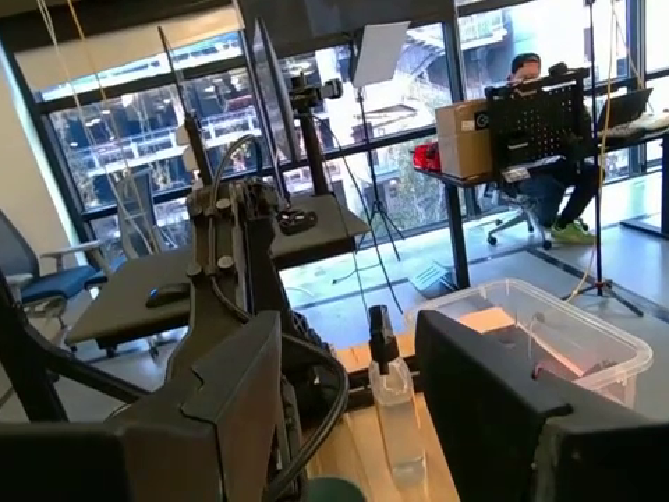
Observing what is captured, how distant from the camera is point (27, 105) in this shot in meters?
3.085

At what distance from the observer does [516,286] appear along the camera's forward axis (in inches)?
26.28

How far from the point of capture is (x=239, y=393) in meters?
0.066

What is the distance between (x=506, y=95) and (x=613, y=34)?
1.960m

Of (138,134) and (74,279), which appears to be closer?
(74,279)

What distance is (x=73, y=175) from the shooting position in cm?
330.8

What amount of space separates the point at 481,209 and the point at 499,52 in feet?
4.012

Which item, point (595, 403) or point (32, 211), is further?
point (32, 211)

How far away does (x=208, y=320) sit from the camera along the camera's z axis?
32.4cm

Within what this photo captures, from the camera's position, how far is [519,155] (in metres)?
2.230

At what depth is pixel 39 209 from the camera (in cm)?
313.6

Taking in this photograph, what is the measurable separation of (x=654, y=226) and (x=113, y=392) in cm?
350.9

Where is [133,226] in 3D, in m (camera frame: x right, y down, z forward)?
(-1.415, -0.172, 3.093)

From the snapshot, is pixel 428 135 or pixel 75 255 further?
pixel 428 135

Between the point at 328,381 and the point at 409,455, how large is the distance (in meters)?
0.196

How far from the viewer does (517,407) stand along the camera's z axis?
0.065 meters

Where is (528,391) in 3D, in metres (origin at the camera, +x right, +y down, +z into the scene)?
(0.028, 0.021, 0.068)
